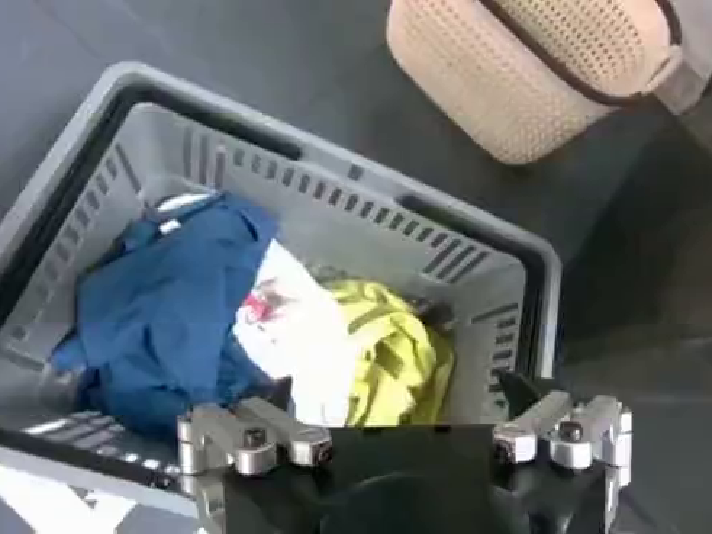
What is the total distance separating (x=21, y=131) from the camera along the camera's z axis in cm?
58.4

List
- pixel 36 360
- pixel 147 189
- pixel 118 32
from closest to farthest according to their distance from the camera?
pixel 36 360
pixel 147 189
pixel 118 32

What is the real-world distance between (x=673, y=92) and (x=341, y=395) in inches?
32.77

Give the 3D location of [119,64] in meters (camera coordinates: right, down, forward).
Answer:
(-0.193, -0.166, 0.402)

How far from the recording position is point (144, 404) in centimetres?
45.6

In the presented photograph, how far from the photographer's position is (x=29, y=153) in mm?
578

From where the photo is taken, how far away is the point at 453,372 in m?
0.501

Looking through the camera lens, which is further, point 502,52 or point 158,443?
point 502,52

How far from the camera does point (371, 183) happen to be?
0.430m

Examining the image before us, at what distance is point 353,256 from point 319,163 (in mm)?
133

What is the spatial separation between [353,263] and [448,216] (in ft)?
0.476

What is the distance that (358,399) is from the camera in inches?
19.08

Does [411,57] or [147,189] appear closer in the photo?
[147,189]

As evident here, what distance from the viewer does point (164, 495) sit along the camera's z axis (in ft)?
0.977

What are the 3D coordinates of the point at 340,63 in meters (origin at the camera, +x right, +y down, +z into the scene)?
(-0.023, -0.309, 0.732)

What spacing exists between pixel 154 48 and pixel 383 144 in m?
0.336

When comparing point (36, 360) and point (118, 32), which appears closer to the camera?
point (36, 360)

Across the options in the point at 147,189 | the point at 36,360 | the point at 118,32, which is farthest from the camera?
the point at 118,32

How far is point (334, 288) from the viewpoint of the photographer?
1.803 ft

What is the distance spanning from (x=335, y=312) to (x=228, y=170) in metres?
0.173

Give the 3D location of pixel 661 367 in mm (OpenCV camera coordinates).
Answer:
(278, 92, 418)

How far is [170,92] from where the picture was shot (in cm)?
40.2

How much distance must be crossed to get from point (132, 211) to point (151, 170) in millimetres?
44
